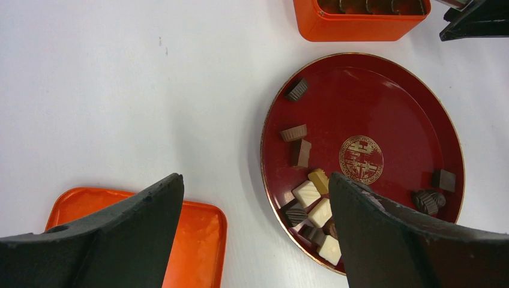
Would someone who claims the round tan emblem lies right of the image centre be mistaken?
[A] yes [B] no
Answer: [B] no
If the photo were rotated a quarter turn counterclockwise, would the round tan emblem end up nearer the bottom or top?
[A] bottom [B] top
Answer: [B] top
